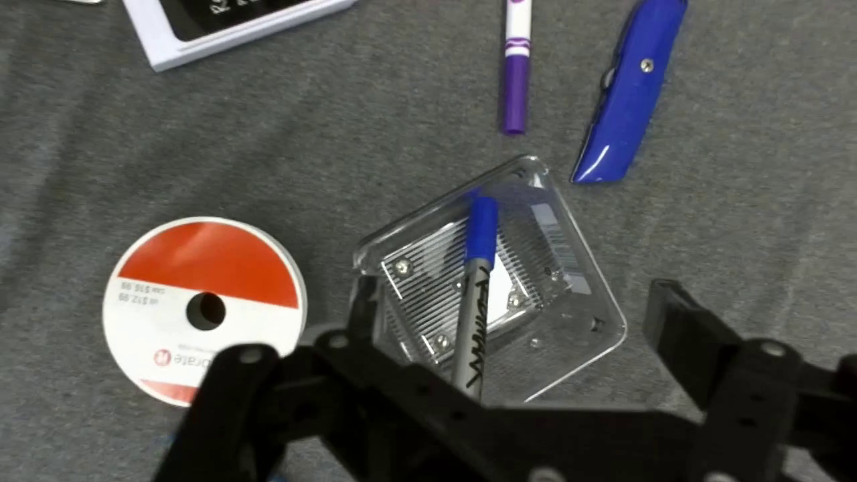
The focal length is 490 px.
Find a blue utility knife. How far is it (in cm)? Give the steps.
Position in the image: (629, 94)
Opposite edges: (608, 83), (657, 100)
Span in pixels = √((657 − 608)² + (100 − 83)²) = 52 px
Physical span ≈ 3.2 cm
Depth = focal length × physical span / span in pixels = 490 × 3.2 / 52 = 30.2 cm
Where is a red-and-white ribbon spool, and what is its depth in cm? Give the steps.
Position in the image: (148, 287)
Opposite edges: (109, 350), (289, 255)
Span in pixels = √((289 − 109)² + (350 − 255)²) = 204 px
Physical span ≈ 10.0 cm
Depth = focal length × physical span / span in pixels = 490 × 10.0 / 204 = 24.0 cm
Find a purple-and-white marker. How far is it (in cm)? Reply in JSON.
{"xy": [517, 94], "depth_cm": 28.8}
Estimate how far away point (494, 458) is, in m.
0.072
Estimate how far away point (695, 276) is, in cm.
31.0
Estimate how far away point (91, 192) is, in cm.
27.0
